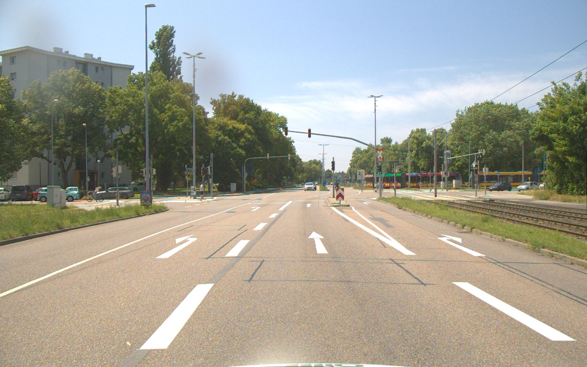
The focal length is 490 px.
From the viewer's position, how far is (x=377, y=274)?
8.48 metres

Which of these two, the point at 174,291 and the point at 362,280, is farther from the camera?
the point at 362,280

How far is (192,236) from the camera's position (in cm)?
1506

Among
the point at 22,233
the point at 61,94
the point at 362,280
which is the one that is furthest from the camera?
the point at 61,94

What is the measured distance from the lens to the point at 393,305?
20.6 feet

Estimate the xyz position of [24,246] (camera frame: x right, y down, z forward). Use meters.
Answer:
(-7.62, 1.76, 13.73)

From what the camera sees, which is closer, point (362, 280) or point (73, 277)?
point (362, 280)

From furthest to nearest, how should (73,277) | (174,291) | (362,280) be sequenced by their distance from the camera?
(73,277)
(362,280)
(174,291)

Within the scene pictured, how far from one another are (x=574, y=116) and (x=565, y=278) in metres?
37.5

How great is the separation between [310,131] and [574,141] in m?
23.4

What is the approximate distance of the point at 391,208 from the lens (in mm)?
30567

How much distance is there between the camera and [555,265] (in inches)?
380

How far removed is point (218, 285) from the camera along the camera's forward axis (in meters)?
7.44

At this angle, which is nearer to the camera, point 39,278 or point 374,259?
point 39,278

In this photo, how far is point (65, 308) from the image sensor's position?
6.32 m

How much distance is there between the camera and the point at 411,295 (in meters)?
6.90

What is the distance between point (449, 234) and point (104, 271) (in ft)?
35.4

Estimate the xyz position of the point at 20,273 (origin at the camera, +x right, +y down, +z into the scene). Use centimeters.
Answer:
(-517, 165, 921)

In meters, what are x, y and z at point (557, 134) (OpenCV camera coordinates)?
(23.31, -3.95, 44.35)

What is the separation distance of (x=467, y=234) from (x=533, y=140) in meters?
36.7

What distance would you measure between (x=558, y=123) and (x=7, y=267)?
142ft

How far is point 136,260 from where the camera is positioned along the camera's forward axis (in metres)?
10.4

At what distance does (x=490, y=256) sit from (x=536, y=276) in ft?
7.69
